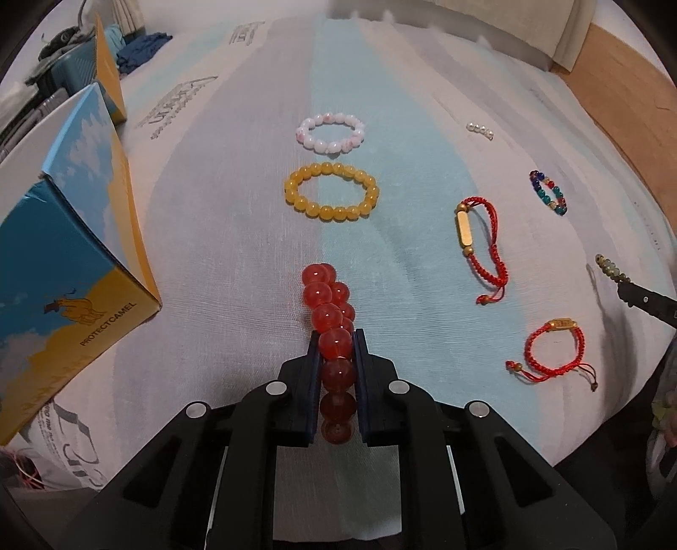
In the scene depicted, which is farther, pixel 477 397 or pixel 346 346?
pixel 477 397

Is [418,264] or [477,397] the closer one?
[477,397]

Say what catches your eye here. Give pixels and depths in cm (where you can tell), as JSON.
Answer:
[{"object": "red bead bracelet", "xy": [328, 305]}, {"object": "white-pink bead bracelet", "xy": [331, 132]}, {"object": "yellow bead bracelet", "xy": [331, 190]}, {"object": "striped cloth", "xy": [237, 236], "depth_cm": 16.9}]

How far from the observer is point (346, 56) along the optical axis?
41.6 cm

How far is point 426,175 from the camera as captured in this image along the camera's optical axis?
0.211m

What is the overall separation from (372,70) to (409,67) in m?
0.114

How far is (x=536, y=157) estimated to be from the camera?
26.9 centimetres

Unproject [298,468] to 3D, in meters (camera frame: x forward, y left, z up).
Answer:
(0.111, 0.020, -0.102)

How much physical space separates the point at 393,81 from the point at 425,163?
255 mm

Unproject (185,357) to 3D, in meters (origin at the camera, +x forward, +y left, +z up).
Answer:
(0.131, 0.090, -0.047)

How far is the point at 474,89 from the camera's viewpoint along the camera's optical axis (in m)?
0.395

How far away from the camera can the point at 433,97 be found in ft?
1.055

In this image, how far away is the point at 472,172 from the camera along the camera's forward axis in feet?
0.728

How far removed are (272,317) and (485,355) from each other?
13.6cm

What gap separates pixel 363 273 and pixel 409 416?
4.34 inches

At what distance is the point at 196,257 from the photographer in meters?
0.160

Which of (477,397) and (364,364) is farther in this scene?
(477,397)

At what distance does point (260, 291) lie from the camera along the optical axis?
15.3 cm
